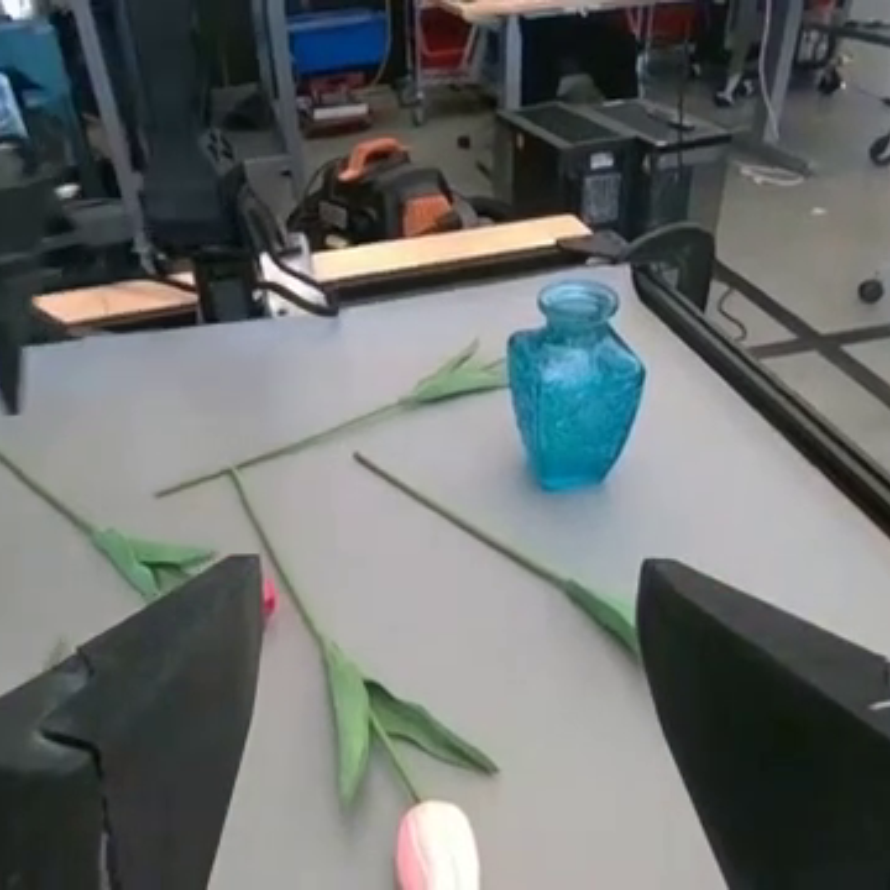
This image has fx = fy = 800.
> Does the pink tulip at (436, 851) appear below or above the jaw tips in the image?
below
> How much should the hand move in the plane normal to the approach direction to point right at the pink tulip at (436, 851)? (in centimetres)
1.0 centimetres right and 20.1 centimetres down
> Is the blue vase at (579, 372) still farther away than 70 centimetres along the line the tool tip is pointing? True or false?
false
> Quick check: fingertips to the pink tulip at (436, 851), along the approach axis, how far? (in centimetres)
14.0 centimetres
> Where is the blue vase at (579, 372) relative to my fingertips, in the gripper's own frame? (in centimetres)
10.3 centimetres right, 6.4 centimetres down and 35.2 centimetres forward
